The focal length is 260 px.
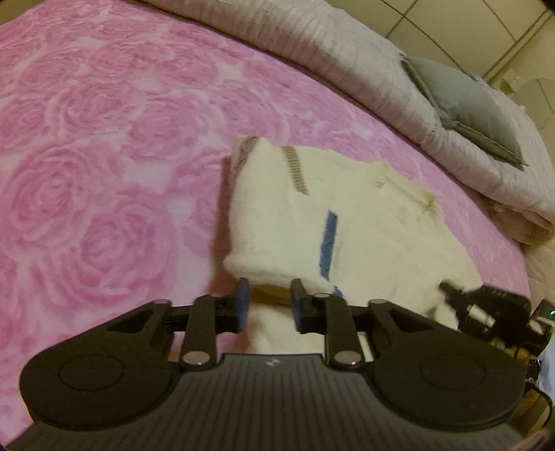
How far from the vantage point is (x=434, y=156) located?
554 millimetres

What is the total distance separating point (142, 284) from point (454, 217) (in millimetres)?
613

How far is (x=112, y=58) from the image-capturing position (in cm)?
27.8

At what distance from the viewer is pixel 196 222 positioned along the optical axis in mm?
236

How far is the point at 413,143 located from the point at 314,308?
0.598m

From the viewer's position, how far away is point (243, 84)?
36.4 cm

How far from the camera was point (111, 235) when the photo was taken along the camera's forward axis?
0.632ft

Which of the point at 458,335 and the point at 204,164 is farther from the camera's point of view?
the point at 204,164

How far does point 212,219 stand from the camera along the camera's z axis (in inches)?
9.65

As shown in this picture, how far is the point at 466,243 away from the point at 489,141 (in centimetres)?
33.1

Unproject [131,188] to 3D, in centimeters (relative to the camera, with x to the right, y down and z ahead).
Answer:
(-13.6, -3.4, 22.0)

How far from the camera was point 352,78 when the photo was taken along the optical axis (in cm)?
46.4

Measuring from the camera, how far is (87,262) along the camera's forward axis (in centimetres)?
17.3

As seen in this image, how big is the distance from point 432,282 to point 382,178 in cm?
19.4

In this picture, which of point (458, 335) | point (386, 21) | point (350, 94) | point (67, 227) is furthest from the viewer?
point (386, 21)

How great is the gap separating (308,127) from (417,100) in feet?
1.098

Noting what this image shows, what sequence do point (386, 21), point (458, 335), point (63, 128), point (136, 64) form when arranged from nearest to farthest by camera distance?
point (458, 335) < point (63, 128) < point (136, 64) < point (386, 21)

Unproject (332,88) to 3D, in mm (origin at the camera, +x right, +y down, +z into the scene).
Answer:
(122, -282, 482)

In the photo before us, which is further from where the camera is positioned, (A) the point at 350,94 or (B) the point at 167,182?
(A) the point at 350,94

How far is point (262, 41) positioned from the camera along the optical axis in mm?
436

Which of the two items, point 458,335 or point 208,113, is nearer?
point 458,335

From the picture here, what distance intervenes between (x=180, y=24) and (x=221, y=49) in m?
0.127

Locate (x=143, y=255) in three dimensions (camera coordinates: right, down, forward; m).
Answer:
(-0.111, 0.027, 0.200)
